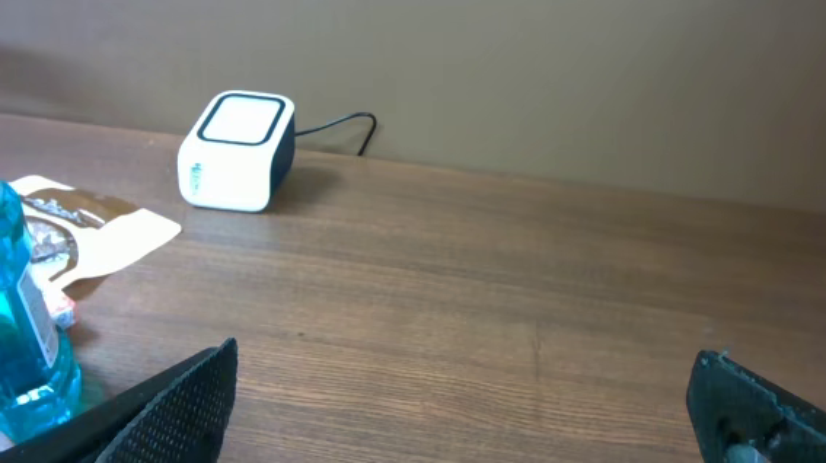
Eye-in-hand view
left or right to line up w/ the crinkled packet?
Easy: left.

Tell me whether the jaws would still fall short of the crinkled packet once pushed 100mm along their axis. Write 1 for yes and 0 for no.
1

